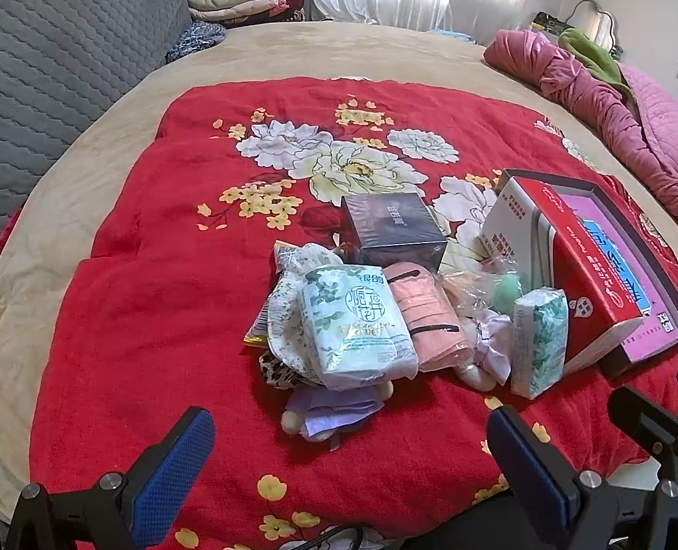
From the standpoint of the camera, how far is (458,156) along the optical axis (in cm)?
46.8

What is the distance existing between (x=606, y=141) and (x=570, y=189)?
0.560 meters

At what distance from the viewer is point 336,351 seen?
0.537ft

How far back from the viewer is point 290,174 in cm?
41.6

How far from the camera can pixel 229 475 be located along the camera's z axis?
0.568 ft

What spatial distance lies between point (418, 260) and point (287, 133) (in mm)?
338

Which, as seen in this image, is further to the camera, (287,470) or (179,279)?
(179,279)

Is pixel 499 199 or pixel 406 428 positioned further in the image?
pixel 499 199

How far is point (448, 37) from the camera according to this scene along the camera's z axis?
1393 millimetres

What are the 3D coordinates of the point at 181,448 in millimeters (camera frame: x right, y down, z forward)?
(-48, 50, 81)

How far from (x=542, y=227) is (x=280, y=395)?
256 millimetres

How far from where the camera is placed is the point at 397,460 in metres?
0.189

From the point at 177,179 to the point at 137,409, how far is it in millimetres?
290

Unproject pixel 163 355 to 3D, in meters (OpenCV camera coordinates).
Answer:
(-0.142, 0.061, 0.234)

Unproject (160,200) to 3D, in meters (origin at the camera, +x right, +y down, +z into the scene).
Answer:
(-0.210, -0.093, 0.347)

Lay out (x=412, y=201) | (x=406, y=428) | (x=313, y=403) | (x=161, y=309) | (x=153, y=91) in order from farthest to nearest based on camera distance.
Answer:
(x=153, y=91), (x=412, y=201), (x=161, y=309), (x=406, y=428), (x=313, y=403)

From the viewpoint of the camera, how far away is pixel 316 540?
17.2 centimetres

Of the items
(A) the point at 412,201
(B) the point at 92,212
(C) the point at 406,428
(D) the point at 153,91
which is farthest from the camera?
(D) the point at 153,91

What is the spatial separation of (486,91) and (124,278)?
941 mm

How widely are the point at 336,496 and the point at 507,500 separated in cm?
13.1

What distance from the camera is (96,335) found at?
23.6 centimetres

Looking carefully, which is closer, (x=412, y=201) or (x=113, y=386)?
(x=113, y=386)

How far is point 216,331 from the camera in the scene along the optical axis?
0.832ft
